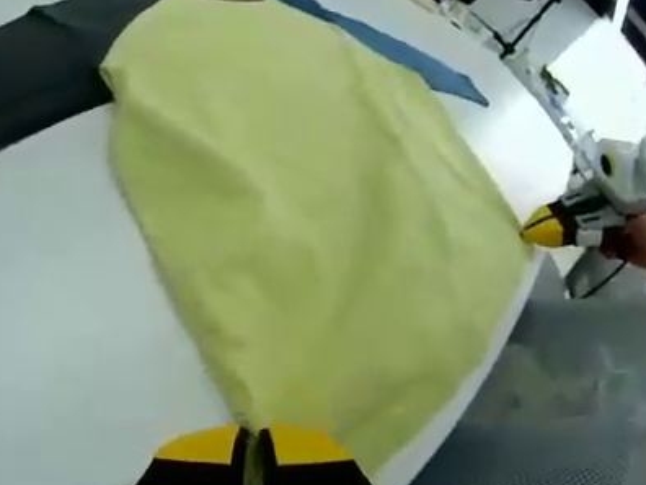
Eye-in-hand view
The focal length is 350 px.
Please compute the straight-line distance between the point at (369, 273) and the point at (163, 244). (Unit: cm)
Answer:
10.2 centimeters.
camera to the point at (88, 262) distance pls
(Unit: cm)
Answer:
11.1 centimeters.
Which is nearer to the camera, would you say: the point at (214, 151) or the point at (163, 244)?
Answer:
The point at (163, 244).
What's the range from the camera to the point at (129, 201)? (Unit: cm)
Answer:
13.1 centimeters.
